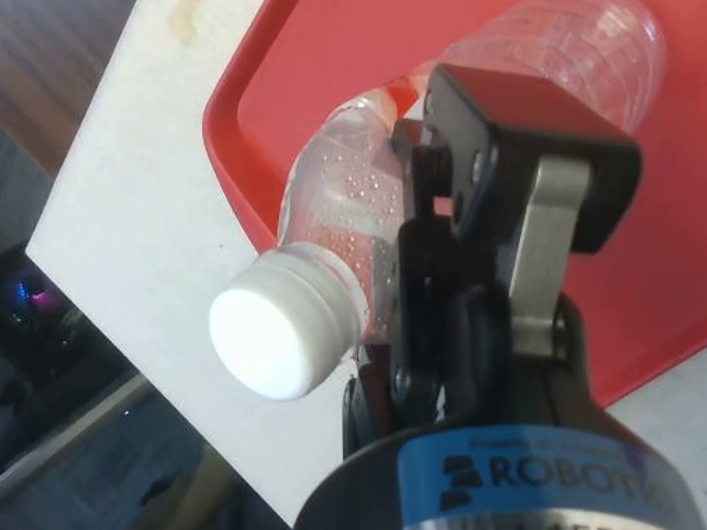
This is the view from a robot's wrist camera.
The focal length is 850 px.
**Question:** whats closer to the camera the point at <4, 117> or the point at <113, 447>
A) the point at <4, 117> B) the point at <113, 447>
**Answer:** A) the point at <4, 117>

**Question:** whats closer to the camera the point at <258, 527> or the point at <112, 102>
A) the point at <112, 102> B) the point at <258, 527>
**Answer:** A) the point at <112, 102>

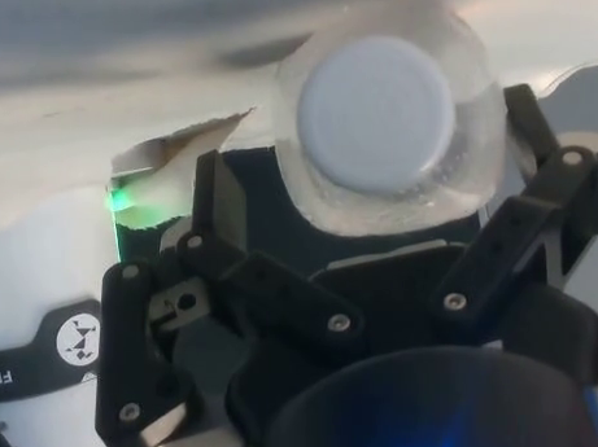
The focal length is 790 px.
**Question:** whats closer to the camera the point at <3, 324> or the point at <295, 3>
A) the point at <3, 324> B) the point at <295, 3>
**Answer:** B) the point at <295, 3>

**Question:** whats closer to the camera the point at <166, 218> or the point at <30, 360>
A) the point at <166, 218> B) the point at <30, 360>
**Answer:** B) the point at <30, 360>

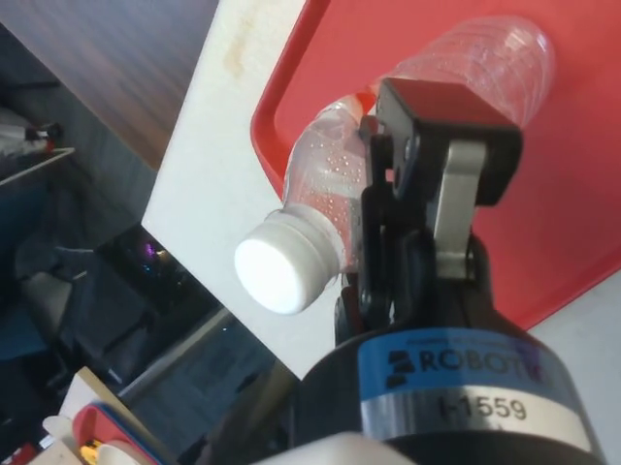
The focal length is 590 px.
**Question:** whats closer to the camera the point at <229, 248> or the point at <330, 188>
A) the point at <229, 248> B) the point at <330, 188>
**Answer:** B) the point at <330, 188>

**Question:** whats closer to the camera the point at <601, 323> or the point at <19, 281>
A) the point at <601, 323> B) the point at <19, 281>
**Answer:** A) the point at <601, 323>

